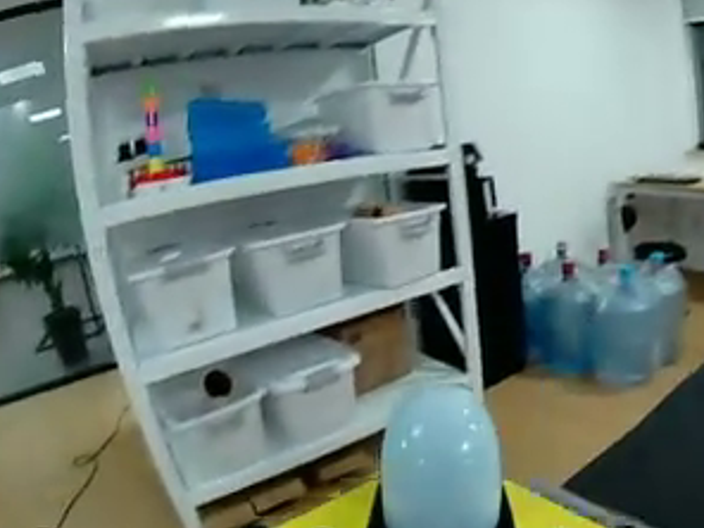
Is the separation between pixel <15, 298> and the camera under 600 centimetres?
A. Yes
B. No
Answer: A
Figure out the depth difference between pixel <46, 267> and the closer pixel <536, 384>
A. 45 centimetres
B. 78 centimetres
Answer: A
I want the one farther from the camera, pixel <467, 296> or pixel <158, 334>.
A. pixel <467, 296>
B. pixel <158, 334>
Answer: A
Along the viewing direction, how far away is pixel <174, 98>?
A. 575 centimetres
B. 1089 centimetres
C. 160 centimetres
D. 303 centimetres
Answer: C
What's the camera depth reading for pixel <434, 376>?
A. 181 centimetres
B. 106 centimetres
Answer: A
